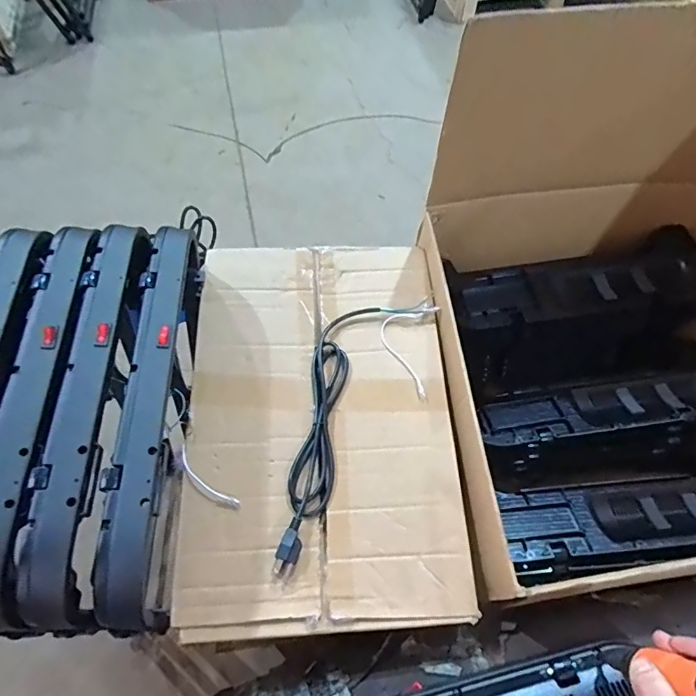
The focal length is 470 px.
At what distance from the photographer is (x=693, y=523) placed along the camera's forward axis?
68.5cm

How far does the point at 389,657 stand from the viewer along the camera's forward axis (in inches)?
20.97

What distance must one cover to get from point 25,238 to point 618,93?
0.78 meters

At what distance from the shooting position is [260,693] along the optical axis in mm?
515

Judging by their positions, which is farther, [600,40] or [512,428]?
[512,428]

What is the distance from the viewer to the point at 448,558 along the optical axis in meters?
0.53

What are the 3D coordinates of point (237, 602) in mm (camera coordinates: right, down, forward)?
(-123, 284, 505)

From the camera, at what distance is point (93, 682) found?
117.5 centimetres

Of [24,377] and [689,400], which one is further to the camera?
[689,400]

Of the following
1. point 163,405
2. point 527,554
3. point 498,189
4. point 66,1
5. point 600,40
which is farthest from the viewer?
point 66,1

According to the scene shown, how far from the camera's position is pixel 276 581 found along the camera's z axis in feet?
1.71

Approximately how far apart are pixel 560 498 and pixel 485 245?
1.441 ft

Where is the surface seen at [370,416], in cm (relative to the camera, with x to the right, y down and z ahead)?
(3.0, 9.5, 63.0)

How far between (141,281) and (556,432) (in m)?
0.63

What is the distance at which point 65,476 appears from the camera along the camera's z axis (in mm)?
442

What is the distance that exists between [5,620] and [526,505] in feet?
2.18

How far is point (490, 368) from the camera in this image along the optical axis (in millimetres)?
849

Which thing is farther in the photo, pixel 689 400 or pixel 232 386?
pixel 689 400

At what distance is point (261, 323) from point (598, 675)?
0.58 meters

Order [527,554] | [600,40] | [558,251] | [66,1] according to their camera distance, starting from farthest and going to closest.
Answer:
[66,1] → [558,251] → [527,554] → [600,40]

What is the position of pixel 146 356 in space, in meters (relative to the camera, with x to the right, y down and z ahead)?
(-0.217, 0.011, 0.510)

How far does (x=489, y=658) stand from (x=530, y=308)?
1.713 feet

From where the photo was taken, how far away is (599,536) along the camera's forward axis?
66.1cm
